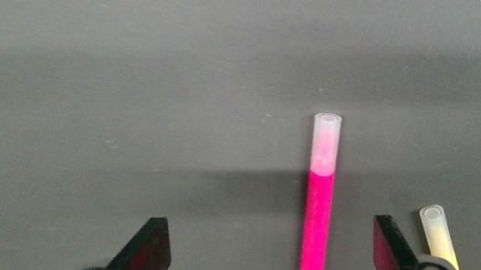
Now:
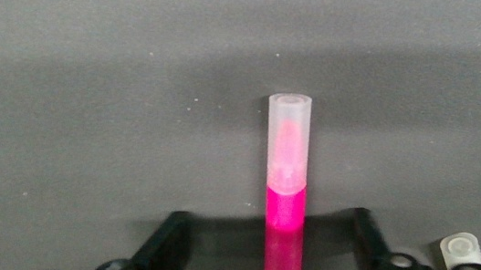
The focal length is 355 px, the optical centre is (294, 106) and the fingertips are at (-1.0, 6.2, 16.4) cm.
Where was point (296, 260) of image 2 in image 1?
[326, 218]
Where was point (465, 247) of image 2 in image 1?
[435, 213]
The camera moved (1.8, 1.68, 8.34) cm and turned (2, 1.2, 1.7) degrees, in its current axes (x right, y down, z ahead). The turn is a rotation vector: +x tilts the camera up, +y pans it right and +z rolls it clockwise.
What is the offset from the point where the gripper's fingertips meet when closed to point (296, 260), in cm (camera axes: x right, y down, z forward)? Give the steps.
Match in image 1: (326, 218)
Lens distortion: small
Without the rotation = (326, 218) rotated by (-2, -1.2, -1.7) degrees = (322, 231)
Disparity in y = 231 − 260 = -29 px
Pixels from centre = 231 − 106 = 125 px
Depth = (focal length × move down − pixels from centre × move ahead) / disparity = (355 × 1.68 − 125 × 8.34) / (-29) = (596.4 − 1042.5) / (-29) = -446.1 / (-29) = 15.4 cm
Right of the camera = (x − centre x) × depth / focal length = (296 − 294) × 15.4 / 355 = 0.1 cm
Down from the camera = (y − centre y) × depth / focal length = (260 − 106) × 15.4 / 355 = 6.7 cm
Offset = (right, down, depth) − fingertips = (0.1, 6.7, 15.4) − (-1.0, 6.2, 16.4) = (1.1, 0.5, -1.0) cm
Between the fingers? yes
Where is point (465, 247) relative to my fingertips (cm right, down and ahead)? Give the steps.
Match in image 1: (435, 213)
Lens distortion: small
Without the rotation = (435, 213) rotated by (-2, -1.2, -1.7) degrees = (431, 222)
Disparity in x = 431 − 465 = -34 px
Pixels from centre = 431 − 294 = 137 px
Depth = (focal length × move right − pixels from centre × move ahead) / disparity = (355 × 1.8 − 137 × 8.34) / (-34) = (639 − 1142.58) / (-34) = -503.58 / (-34) = 14.8 cm
Right of the camera = (x − centre x) × depth / focal length = (465 − 294) × 14.8 / 355 = 7.1 cm
Down from the camera = (y − centre y) × depth / focal length = (247 − 106) × 14.8 / 355 = 5.9 cm
Offset = (right, down, depth) − fingertips = (7.1, 5.9, 14.8) − (-1.0, 6.2, 16.4) = (8.1, -0.3, -1.6) cm
Between the fingers? no
